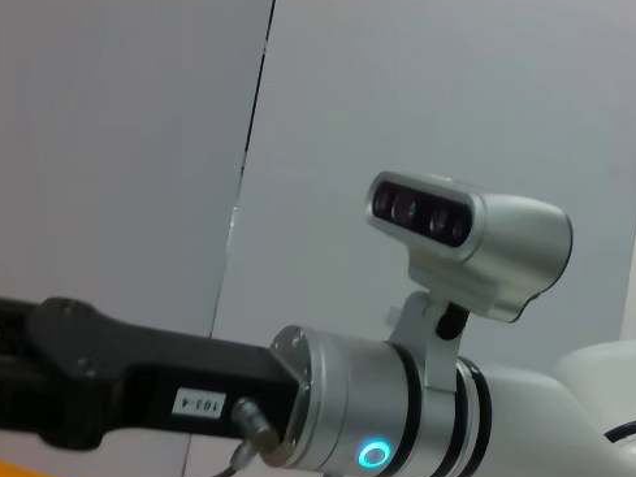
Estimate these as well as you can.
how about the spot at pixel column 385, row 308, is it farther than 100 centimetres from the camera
no
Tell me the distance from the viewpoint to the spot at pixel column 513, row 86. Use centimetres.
around 77 centimetres
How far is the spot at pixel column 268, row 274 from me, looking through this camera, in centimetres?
around 82 centimetres
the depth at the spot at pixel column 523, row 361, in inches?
around 29 inches
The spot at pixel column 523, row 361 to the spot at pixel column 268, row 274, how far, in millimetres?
around 268 millimetres
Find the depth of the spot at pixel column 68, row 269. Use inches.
around 24 inches
